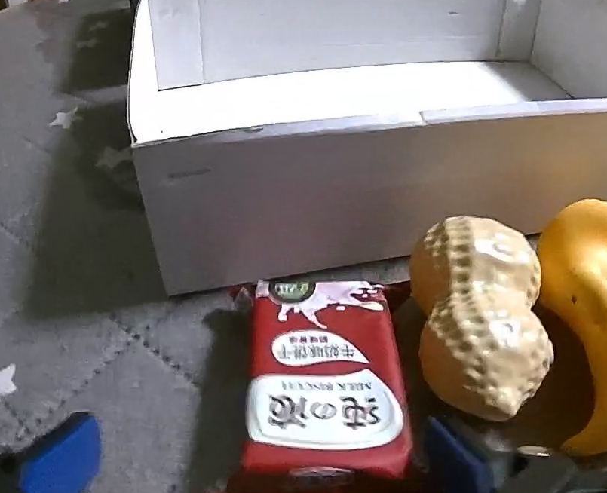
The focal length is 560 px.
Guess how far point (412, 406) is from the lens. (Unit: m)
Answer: 0.17 m
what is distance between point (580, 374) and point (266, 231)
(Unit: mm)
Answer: 124 mm
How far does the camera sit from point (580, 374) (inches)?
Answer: 7 in
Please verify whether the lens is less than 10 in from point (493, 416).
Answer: Yes
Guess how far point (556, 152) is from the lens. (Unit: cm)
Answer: 20 cm
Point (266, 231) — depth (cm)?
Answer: 20 cm
